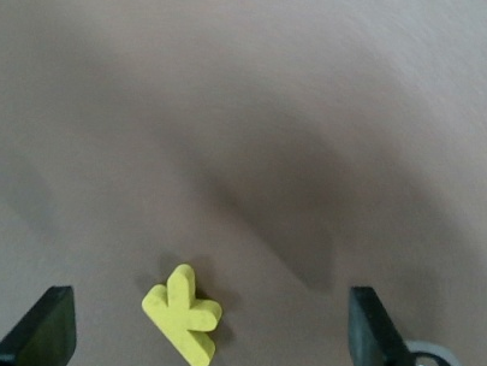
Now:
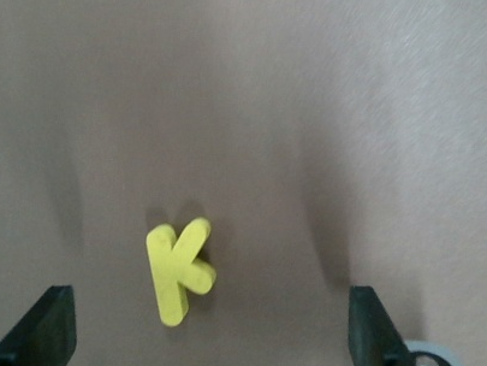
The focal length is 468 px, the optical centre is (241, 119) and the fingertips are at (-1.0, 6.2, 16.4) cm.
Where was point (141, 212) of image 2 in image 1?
[131, 285]
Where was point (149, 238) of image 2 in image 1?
[145, 305]
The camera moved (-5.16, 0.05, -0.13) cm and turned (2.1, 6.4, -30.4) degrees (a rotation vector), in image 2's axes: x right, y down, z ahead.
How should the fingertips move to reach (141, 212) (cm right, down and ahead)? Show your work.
Match in image 1: (131, 285)
Lens distortion: small
With the camera's turn undone = (131, 285) rotated by (-2.1, -6.4, 30.4) degrees = (-4, 214)
Shift in x = -4 − 141 = -145 px
Pixels from centre = -4 − 241 = -245 px
Depth = (focal length × move right − pixels from centre × move ahead) ÷ shift = (468 × (-5.16) − (-245) × (-0.13)) ÷ (-145) = (-2414.88 − 31.85) ÷ (-145) = -2446.73 ÷ (-145) = 16.9 cm
Right of the camera = (x − centre x) × depth ÷ focal length = (141 − 241) × 16.9 ÷ 468 = -3.6 cm
Down from the camera = (y − centre y) × depth ÷ focal length = (212 − 119) × 16.9 ÷ 468 = 3.4 cm
Offset = (right, down, depth) − fingertips = (-3.6, 3.4, 16.9) − (-1.0, 6.2, 16.4) = (-2.6, -2.8, 0.5) cm
Between the fingers? no
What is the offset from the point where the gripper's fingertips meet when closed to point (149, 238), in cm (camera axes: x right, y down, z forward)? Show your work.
Match in image 1: (145, 305)
Lens distortion: small
With the camera's turn undone = (145, 305) rotated by (-2.1, -6.4, 30.4) degrees = (-2, 240)
Shift in x = -2 − 149 = -151 px
Pixels from centre = -2 − 241 = -243 px
Depth = (focal length × move right − pixels from centre × move ahead) ÷ shift = (468 × (-5.16) − (-243) × (-0.13)) ÷ (-151) = (-2414.88 − 31.59) ÷ (-151) = -2446.47 ÷ (-151) = 16.2 cm
Right of the camera = (x − centre x) × depth ÷ focal length = (149 − 241) × 16.2 ÷ 468 = -3.2 cm
Down from the camera = (y − centre y) × depth ÷ focal length = (238 − 119) × 16.2 ÷ 468 = 4.1 cm
Offset = (right, down, depth) − fingertips = (-3.2, 4.1, 16.2) − (-1.0, 6.2, 16.4) = (-2.2, -2.1, -0.2) cm
Between the fingers? no
